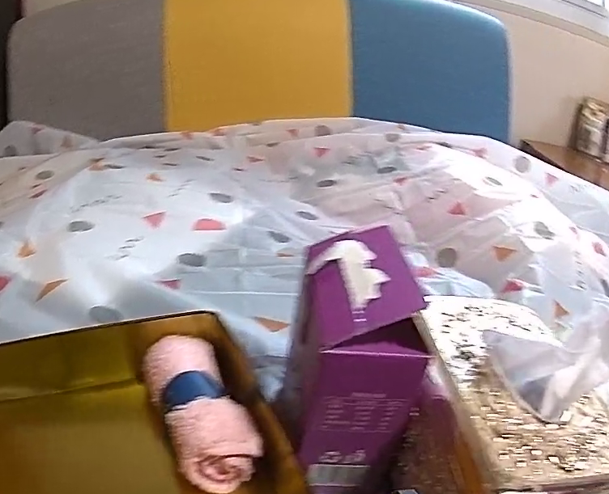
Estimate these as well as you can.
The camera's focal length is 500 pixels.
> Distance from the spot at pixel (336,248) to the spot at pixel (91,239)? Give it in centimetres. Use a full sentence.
The estimated distance from the spot at pixel (336,248) to the spot at pixel (91,239) is 33.8 cm.
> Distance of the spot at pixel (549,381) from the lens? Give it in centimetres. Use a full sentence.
The distance from the camera to the spot at pixel (549,381) is 23.9 cm.
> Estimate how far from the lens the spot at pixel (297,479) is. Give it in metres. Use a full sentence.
From the lens, the spot at pixel (297,479) is about 0.238 m away.
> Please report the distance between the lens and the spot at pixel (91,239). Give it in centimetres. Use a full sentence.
The spot at pixel (91,239) lies at roughly 52.0 cm from the camera.
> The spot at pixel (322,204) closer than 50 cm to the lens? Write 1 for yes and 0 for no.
0
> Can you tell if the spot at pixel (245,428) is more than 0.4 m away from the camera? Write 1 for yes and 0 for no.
0
